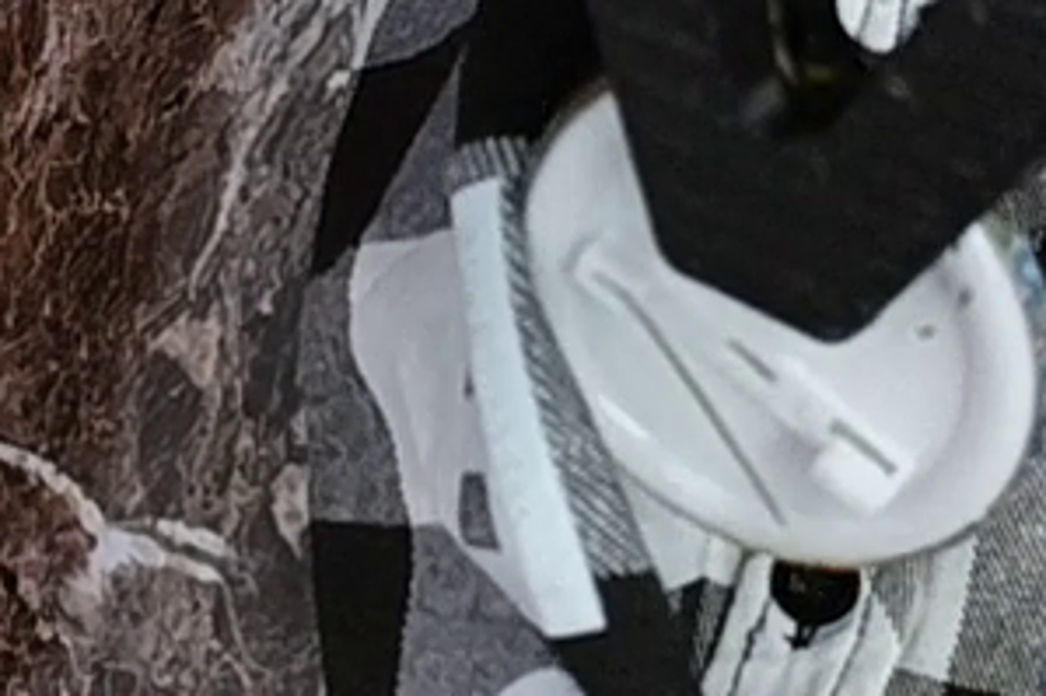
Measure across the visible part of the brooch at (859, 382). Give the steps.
Real span ≈ 4.0 cm
Endpoints: (531, 276), (1041, 441)
Apparent span = sqrt((1041 - 531)^2 + (441 - 276)^2) = 536 px
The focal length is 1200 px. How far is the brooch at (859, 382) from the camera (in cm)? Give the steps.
Distance = focal length * real span / apparent span = 1200 * 4.0 / 536 = 9.0 cm
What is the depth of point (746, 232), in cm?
7.5
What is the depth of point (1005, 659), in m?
0.14
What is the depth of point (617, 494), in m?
0.10
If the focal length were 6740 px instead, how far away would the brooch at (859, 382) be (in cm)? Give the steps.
Distance = focal length * real span / apparent span = 6740 * 4.0 / 536 = 50.3 cm
